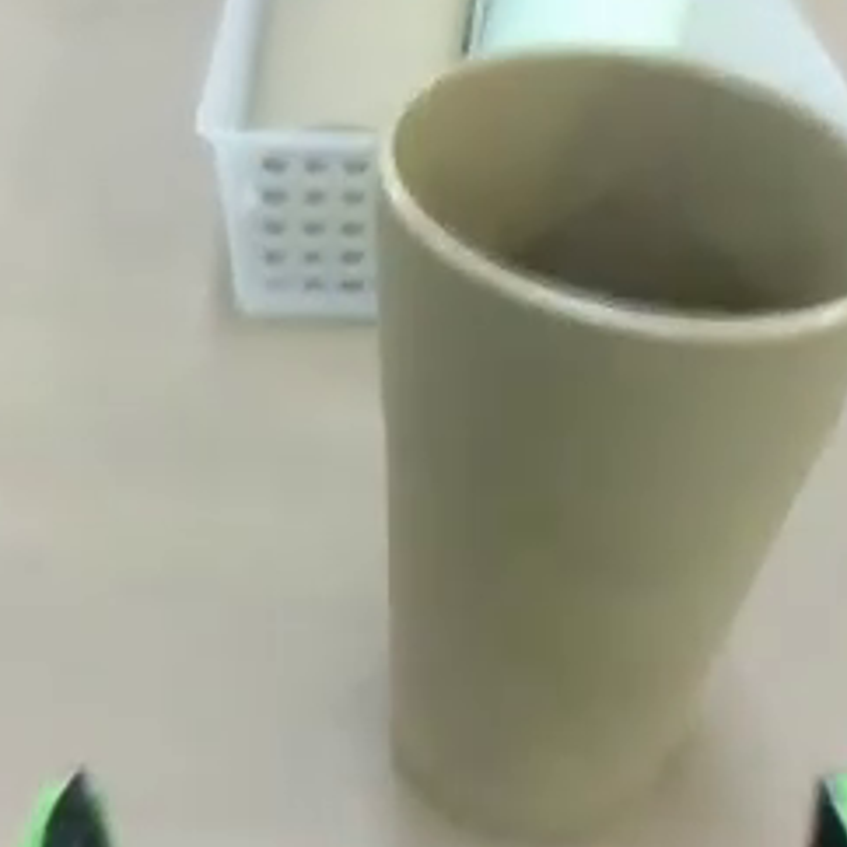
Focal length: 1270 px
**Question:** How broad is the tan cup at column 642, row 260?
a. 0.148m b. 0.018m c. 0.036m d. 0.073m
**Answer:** d.

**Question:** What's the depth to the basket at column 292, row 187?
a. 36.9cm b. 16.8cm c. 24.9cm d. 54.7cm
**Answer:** a.

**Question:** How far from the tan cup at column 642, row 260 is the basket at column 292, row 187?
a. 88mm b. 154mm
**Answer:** b.

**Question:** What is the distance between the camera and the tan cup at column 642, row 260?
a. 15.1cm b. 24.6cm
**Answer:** b.

